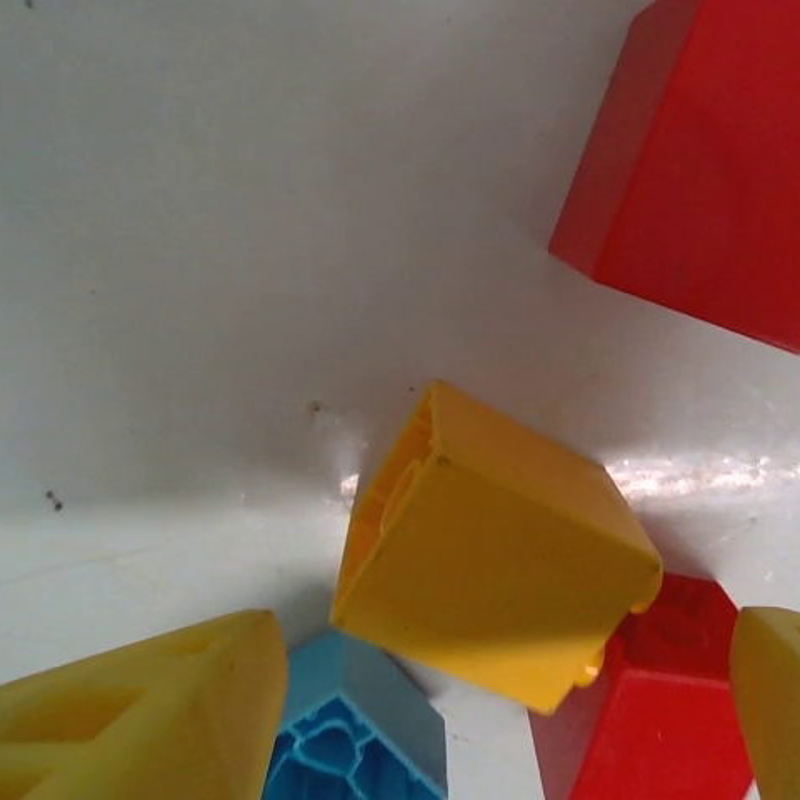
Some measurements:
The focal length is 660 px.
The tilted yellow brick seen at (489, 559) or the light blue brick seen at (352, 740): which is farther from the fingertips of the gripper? the light blue brick
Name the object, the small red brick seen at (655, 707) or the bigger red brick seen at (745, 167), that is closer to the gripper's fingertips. the small red brick
